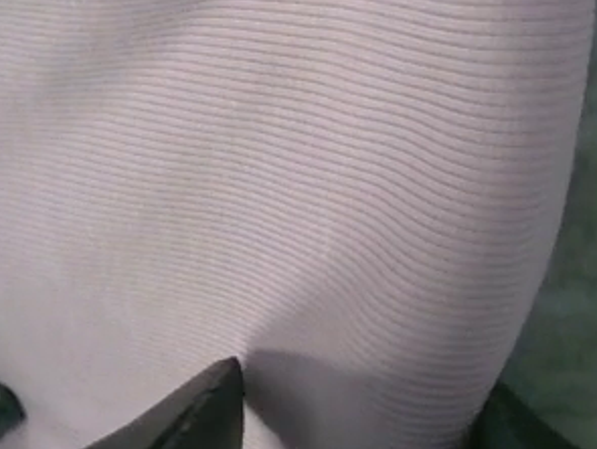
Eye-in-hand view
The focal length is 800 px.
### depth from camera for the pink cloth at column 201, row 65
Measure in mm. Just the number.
134

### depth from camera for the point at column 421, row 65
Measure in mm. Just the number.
106

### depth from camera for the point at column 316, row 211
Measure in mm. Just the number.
126

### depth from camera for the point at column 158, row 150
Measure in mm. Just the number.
145

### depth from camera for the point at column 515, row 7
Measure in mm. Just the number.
97

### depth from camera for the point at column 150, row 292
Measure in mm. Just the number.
160

